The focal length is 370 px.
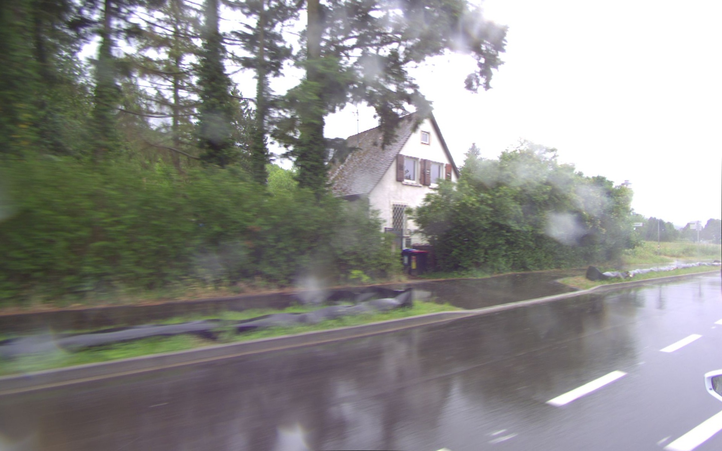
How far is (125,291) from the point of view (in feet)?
25.4

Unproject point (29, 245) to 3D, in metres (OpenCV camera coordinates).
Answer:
(-6.23, 0.31, 6.89)

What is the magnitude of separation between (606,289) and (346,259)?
9425 mm

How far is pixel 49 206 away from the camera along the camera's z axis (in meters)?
6.81

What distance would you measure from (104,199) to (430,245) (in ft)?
39.3

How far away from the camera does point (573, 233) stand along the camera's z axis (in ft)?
59.5

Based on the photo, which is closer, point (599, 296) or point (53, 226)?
point (53, 226)

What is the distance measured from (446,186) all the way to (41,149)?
1180cm

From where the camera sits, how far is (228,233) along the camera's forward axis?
8.71 meters

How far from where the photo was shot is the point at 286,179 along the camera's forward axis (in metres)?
77.8

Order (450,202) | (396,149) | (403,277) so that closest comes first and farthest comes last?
(403,277)
(450,202)
(396,149)

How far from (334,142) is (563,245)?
477 inches

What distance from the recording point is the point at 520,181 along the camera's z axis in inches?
537

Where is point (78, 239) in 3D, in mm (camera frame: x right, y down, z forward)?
(-5675, 220, 7352)

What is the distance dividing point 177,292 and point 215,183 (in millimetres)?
2494

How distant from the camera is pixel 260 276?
9.42 m

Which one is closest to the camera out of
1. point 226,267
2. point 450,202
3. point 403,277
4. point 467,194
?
point 226,267

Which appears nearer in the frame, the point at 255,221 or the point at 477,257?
the point at 255,221

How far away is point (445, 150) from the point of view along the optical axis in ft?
74.7

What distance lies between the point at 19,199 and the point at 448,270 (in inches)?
479

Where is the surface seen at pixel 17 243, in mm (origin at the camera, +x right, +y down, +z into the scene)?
(-6367, 277, 6813)

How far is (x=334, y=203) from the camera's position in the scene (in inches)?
402

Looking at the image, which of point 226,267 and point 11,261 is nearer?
point 11,261
